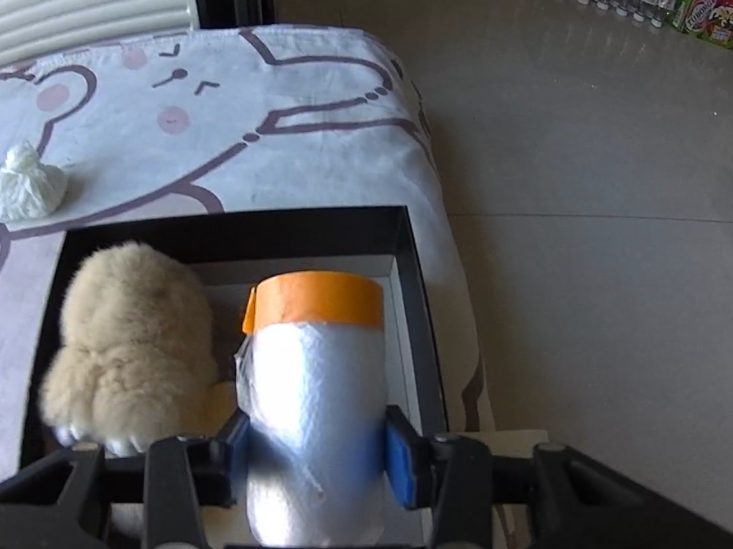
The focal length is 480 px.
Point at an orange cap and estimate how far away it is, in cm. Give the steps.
Position in the image: (295, 296)
Edge pixels: (311, 270), (313, 322)
Size in the image = sqrt((313 - 311)**2 + (322 - 270)**2) = 52 px
Physical size ~ 1.4 cm
Depth = focal length * physical size / size in the image = 480 * 1.4 / 52 = 12.9 cm
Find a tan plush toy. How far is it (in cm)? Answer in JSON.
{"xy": [129, 379], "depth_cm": 20.0}
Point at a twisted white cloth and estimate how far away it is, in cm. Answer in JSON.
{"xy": [28, 188], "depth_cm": 31.9}
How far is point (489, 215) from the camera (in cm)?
56.5
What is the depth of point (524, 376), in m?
0.457
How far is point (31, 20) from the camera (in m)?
0.430
